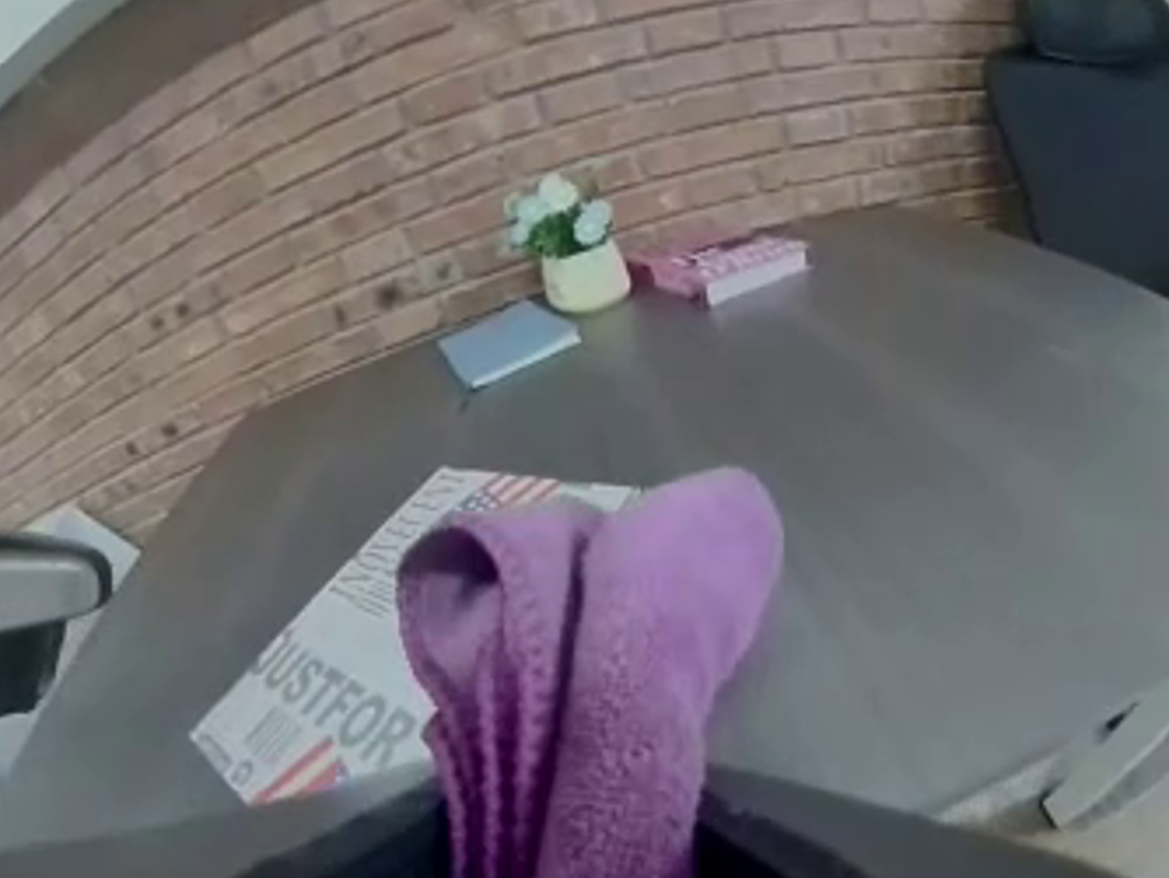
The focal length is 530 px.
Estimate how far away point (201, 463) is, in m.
0.915
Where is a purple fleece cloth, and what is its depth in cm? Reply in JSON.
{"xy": [572, 638], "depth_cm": 8.9}
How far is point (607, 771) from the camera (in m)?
0.073
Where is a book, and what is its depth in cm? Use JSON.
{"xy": [526, 334], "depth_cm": 66.2}
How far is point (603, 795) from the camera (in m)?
0.071
